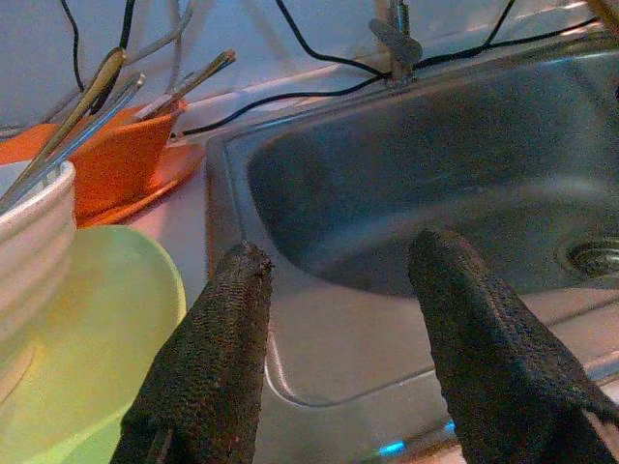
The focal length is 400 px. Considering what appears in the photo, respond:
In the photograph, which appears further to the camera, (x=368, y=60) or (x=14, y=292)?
(x=368, y=60)

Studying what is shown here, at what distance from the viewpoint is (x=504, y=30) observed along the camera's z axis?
0.552 metres

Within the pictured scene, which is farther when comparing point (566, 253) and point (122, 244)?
point (566, 253)

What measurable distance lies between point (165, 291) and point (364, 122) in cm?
34.7

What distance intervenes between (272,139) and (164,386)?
390mm

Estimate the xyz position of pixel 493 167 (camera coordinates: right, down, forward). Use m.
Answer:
(0.246, -0.089, 0.529)

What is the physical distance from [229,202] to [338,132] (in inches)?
8.32

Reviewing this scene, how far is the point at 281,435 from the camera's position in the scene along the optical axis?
0.405ft

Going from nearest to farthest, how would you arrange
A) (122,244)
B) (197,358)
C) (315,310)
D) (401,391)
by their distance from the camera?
(197,358) < (401,391) < (315,310) < (122,244)

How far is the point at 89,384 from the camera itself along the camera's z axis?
0.511 feet

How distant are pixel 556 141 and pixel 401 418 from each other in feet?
1.670

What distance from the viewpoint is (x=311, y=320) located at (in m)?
0.167

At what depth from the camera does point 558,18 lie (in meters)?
0.560

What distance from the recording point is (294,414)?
129 mm

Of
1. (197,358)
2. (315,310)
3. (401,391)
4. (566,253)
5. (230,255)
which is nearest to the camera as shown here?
(197,358)

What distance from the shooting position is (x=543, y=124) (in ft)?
1.636

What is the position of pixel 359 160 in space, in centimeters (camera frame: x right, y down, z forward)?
(5.8, -8.9, 48.4)

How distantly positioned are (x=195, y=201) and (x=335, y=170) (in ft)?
0.679

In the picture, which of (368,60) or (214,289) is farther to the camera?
(368,60)

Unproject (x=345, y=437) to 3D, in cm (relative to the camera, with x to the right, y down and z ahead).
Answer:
(1.0, 6.2, 11.9)

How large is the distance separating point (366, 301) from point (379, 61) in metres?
0.437

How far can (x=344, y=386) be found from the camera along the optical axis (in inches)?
5.32

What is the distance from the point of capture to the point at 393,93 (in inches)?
18.92
